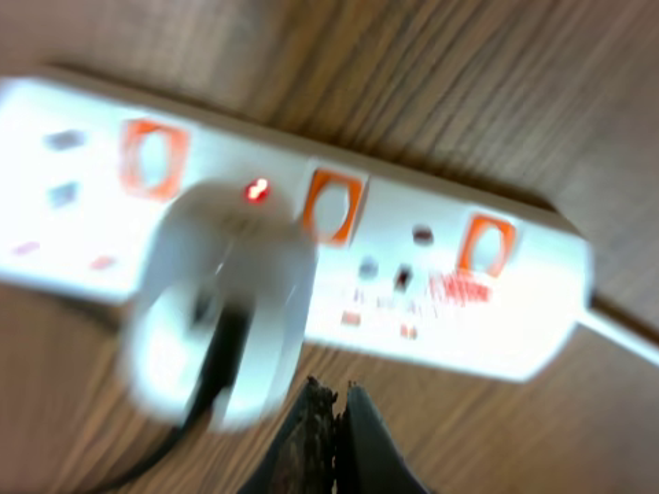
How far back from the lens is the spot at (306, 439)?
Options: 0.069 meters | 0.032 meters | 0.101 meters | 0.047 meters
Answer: 0.069 meters
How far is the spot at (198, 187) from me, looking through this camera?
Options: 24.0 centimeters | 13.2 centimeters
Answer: 13.2 centimeters
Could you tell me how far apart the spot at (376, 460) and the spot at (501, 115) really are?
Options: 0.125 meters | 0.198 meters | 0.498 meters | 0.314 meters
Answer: 0.125 meters
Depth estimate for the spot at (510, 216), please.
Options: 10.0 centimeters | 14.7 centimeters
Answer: 14.7 centimeters
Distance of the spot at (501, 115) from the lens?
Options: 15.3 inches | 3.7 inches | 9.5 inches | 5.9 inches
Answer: 5.9 inches
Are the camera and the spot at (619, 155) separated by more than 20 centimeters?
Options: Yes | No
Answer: No
